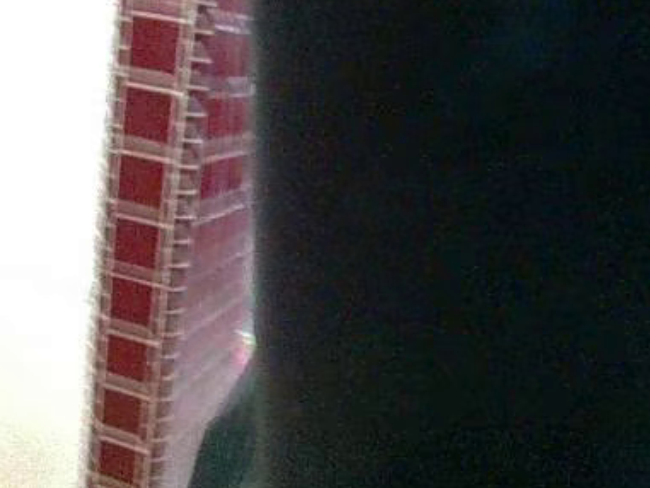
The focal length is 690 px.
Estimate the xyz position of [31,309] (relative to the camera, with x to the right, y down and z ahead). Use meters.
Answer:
(-0.234, 0.052, 0.555)

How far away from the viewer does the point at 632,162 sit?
2.35 inches

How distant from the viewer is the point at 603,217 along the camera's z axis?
0.06 m

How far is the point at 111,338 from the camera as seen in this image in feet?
1.74

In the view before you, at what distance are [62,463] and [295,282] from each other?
1.946 ft

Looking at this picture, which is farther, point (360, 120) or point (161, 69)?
point (161, 69)

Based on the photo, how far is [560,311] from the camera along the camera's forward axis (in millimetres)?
64

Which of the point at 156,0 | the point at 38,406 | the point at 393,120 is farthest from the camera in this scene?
the point at 38,406

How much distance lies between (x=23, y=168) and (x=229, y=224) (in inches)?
6.40

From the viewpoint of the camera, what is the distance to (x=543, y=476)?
0.217 ft

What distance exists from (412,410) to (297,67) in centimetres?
3.3

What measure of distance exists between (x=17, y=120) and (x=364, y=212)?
20.01 inches

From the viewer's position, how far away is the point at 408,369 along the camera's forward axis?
0.214ft

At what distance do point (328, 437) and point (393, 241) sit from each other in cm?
2.1

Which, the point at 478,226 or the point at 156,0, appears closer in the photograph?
the point at 478,226

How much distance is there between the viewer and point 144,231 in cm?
49.2

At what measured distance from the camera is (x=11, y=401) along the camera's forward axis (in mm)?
590

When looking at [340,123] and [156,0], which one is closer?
[340,123]

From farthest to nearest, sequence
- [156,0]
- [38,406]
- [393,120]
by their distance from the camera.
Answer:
[38,406], [156,0], [393,120]

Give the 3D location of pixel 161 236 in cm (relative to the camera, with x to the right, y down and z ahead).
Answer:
(-11.5, -0.5, 48.9)

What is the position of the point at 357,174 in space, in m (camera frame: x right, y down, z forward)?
(0.003, -0.006, 0.063)

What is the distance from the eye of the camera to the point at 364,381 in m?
0.07
